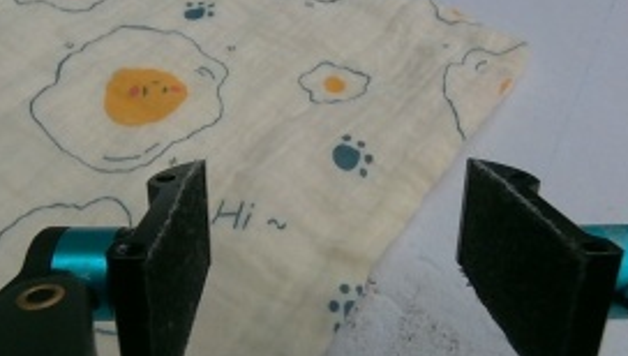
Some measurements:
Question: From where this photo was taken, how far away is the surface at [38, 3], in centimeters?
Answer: About 23.6 centimeters from the camera.

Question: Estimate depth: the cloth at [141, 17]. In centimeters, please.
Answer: Approximately 23.6 centimeters.

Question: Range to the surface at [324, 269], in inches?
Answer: Estimated at 6.4 inches.

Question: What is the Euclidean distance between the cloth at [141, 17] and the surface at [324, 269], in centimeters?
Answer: It comes to 15.5 centimeters.

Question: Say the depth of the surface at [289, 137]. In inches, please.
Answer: That's 7.7 inches.

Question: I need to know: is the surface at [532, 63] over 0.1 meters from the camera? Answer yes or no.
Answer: Yes

